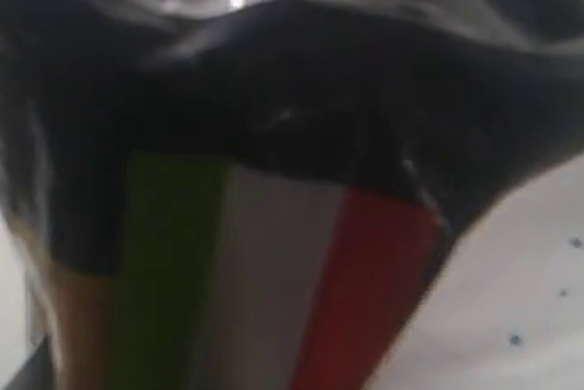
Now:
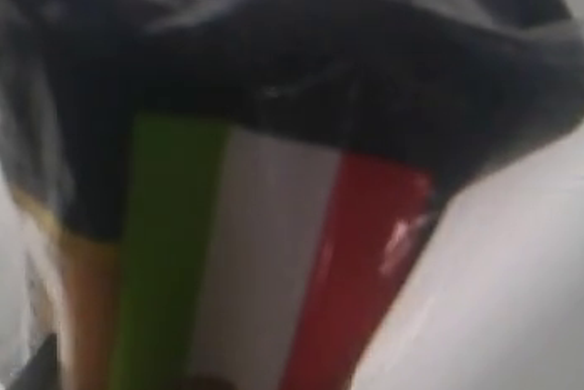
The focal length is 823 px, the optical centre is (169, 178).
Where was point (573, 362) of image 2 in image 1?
out of view
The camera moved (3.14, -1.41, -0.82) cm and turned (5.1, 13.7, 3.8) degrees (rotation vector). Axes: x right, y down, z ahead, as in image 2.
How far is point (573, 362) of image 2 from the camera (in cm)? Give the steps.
In image 1: out of view, so can't triangulate
Depth ≈ 55.7 cm
